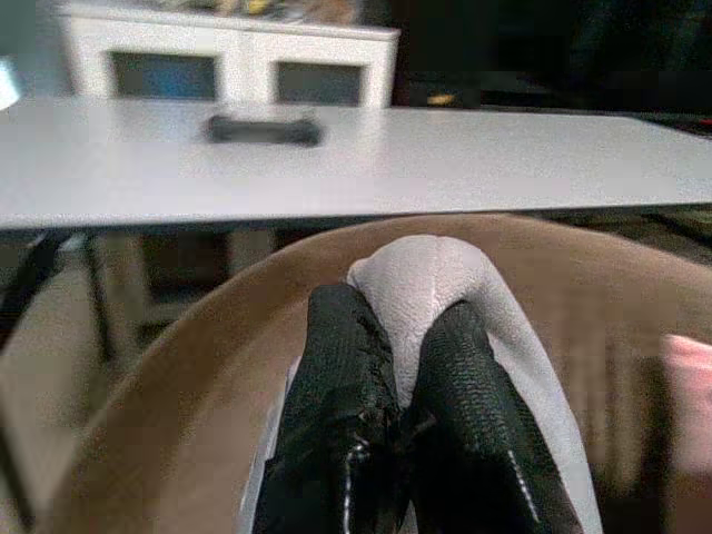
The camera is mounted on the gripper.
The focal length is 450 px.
Now find how far pixel <268, 324> is from the spot @ <428, 273>. Measure in cm. Answer in JSON.
Answer: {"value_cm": 33.6}
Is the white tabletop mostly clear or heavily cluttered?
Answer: Mostly clear
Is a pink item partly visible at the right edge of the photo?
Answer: Yes, a pink item is partly visible at the right edge.
closest to cam between pixel <416, 374> and pixel <263, 110>? Answer in JSON.
Answer: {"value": "pixel <416, 374>"}
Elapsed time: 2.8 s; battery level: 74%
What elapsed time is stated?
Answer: The stated elapsed time is 2.8 s.
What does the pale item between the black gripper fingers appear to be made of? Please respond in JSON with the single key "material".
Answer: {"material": "fabric"}
what depth is the spot @ <428, 273> at
Measure in cm. Answer in JSON.
Answer: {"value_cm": 7.7}
